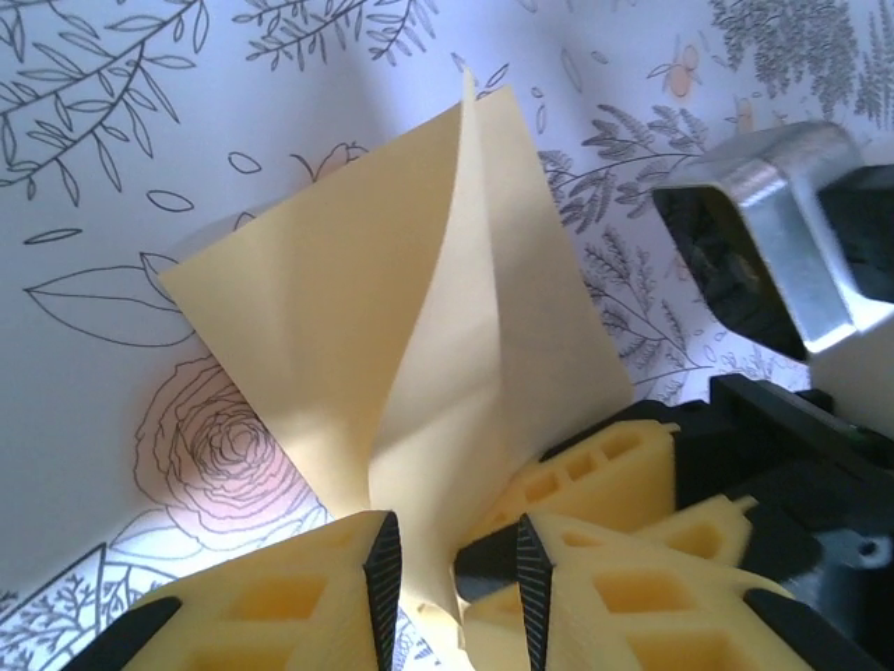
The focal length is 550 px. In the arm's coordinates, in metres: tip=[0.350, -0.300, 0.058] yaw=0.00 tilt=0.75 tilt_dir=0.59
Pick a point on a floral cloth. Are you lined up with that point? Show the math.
Floral cloth: at (159, 119)
Spot straight below the gripper: (366, 484)
Error right in the image ≈ -0.038 m
Error up in the image ≈ 0.073 m
Image right, in the arm's axes = (cos(yaw), sin(yaw)) = (cos(0.00), sin(0.00)) = (1.000, 0.000)
Image up, in the arm's axes = (-sin(yaw), cos(yaw)) = (0.000, 1.000)
Move = error right × image right + error up × image up = -0.038 × (1.000, 0.000) + 0.073 × (0.000, 1.000) = (-0.038, 0.073) m
Target = tip + move = (0.350, -0.300) + (-0.038, 0.073) = (0.312, -0.227) m
Length of the move = √((-0.038)² + 0.073²) = 0.082 m
Lined up (within 0.02 m)? 0.082 ≥ 0.02, so no
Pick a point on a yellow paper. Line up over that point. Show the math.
Yellow paper: at (401, 320)
Spot straight below the gripper: (366, 484)
Error right in the image ≈ 0.010 m
Error up in the image ≈ 0.036 m
Image right, in the arm's axes = (cos(yaw), sin(yaw)) = (cos(0.00), sin(0.00)) = (1.000, 0.000)
Image up, in the arm's axes = (-sin(yaw), cos(yaw)) = (0.000, 1.000)
Move = error right × image right + error up × image up = 0.010 × (1.000, 0.000) + 0.036 × (0.000, 1.000) = (0.010, 0.036) m
Target = tip + move = (0.350, -0.300) + (0.010, 0.036) = (0.360, -0.264) m
Length of the move = √(0.010² + 0.036²) = 0.037 m
Already lined up (within 0.02 m)? 0.037 ≥ 0.02, so no
